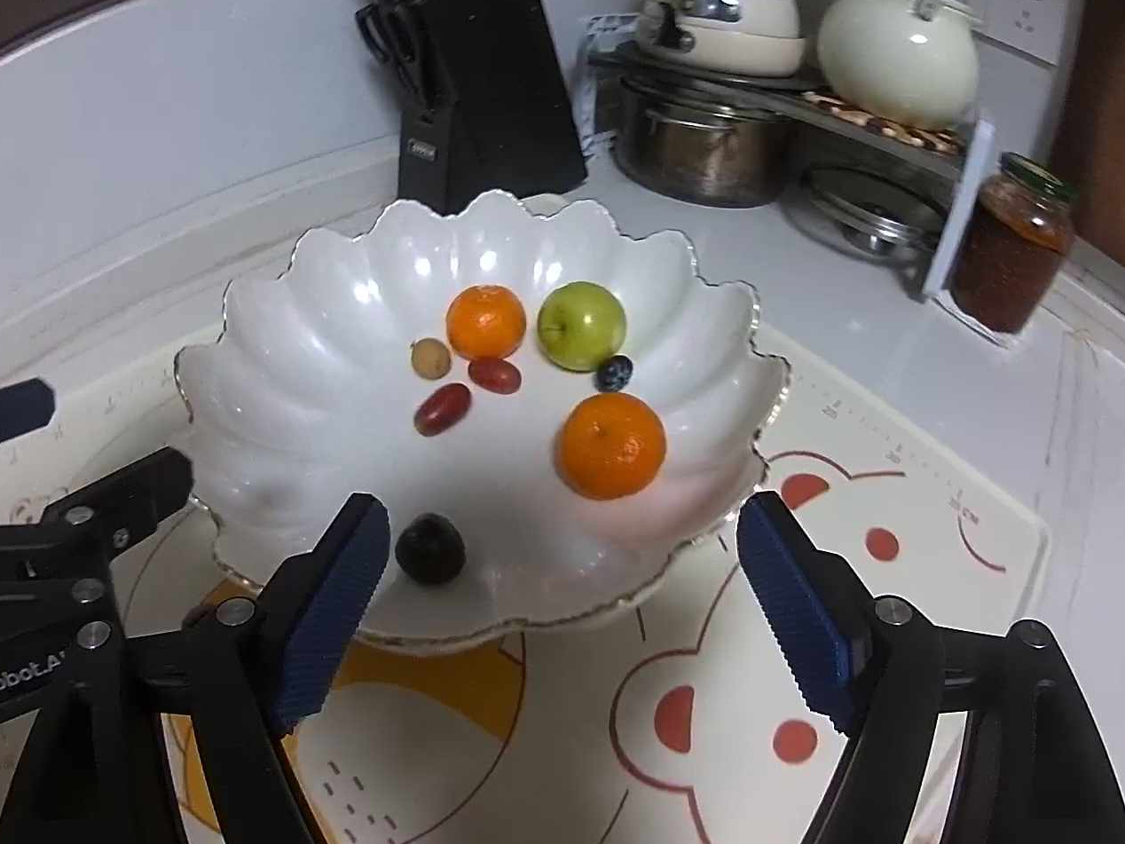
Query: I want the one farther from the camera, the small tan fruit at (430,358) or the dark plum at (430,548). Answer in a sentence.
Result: Checking the small tan fruit at (430,358) against the dark plum at (430,548), the farther from the camera turns out to be the small tan fruit.
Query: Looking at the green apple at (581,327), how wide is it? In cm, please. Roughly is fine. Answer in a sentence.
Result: The breadth of the green apple at (581,327) is about 5 cm.
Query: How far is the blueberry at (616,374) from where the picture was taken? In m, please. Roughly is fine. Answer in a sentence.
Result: The estimated depth of the blueberry at (616,374) from the camera is 0.29 m.
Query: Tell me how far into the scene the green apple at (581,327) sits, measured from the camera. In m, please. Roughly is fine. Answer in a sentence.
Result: The camera sees the green apple at (581,327) at a depth of 0.29 m.
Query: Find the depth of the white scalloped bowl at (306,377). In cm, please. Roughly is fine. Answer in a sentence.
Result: Along the camera's viewing axis, the white scalloped bowl at (306,377) is 29 cm out.
